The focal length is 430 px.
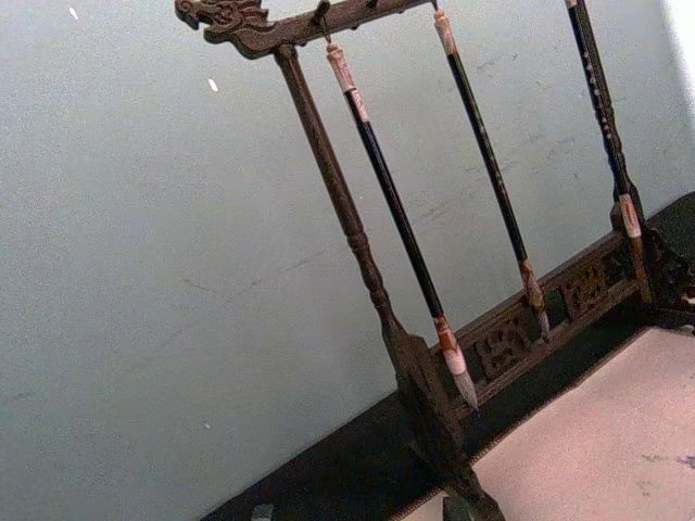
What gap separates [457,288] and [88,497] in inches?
16.28

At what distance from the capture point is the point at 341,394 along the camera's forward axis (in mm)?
452

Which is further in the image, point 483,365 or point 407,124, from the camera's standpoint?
point 407,124

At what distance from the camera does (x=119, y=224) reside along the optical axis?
1.173 ft

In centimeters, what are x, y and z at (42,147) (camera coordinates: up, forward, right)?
(8.4, 33.1, -23.9)

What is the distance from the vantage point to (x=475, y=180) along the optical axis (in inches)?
18.53

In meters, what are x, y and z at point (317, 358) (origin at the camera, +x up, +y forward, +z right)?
(-0.107, 0.436, -0.032)

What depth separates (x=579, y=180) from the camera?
0.521 m

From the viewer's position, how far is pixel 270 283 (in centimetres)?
40.9

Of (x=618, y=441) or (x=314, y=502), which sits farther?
(x=314, y=502)

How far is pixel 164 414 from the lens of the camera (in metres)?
0.394

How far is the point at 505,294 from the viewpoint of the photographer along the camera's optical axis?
506mm

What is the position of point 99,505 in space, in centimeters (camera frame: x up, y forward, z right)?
(-22.9, 38.6, -22.7)

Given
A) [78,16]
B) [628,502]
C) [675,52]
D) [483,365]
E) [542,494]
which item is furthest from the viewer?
[675,52]

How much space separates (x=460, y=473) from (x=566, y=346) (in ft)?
0.416

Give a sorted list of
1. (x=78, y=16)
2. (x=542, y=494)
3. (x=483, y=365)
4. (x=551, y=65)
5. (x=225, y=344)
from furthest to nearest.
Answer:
(x=551, y=65) > (x=225, y=344) > (x=78, y=16) > (x=483, y=365) > (x=542, y=494)

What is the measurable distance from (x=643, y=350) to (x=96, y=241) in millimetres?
414

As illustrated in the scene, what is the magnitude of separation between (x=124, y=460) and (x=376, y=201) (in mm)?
339

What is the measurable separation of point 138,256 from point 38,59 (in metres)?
0.166

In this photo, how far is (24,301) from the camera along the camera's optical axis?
0.343 metres

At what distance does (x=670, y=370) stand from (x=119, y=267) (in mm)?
406

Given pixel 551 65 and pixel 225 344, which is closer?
pixel 225 344

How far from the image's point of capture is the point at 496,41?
0.452m
